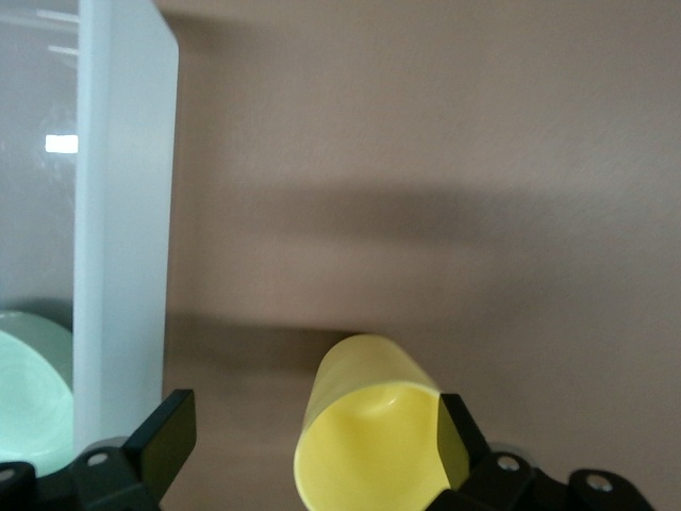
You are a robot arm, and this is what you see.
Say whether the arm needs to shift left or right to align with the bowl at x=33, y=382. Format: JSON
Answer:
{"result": "left"}
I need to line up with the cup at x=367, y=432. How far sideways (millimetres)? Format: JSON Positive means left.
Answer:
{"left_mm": -24}
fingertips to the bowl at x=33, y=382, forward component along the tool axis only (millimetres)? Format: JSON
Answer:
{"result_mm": 71}
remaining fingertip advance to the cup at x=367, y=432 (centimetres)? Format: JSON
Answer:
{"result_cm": 7.7}
